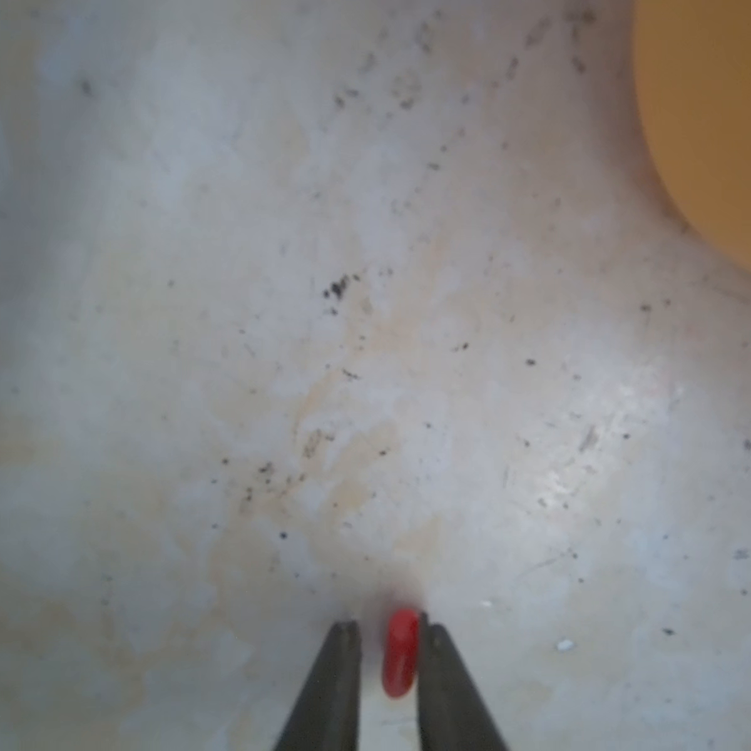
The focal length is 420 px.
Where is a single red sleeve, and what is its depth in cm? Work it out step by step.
Position in the image: (400, 650)
Edge pixels: (397, 698), (404, 607)
Span in pixels = √((404 − 397)² + (698 − 607)²) = 91 px
Physical span ≈ 2.0 cm
Depth = focal length × physical span ÷ span in pixels = 420 × 2.0 ÷ 91 = 9.2 cm
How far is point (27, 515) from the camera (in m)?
0.085
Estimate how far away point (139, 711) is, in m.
0.099
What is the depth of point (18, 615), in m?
0.091
